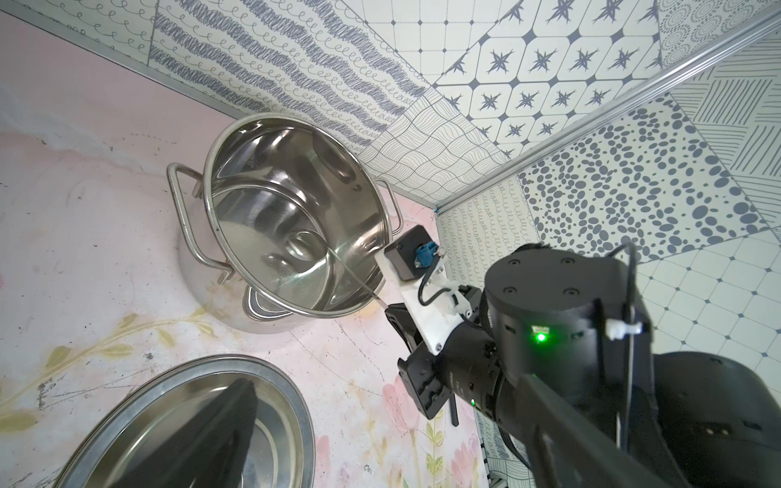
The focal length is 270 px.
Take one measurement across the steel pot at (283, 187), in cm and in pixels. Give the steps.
Real span ≈ 24.4 cm
Edge pixels: (259, 114), (310, 318)
Span in pixels = √((310 - 259)² + (318 - 114)²) = 210 px
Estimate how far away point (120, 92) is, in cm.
39.6
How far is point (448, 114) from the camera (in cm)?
62.4
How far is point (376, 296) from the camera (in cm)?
36.5
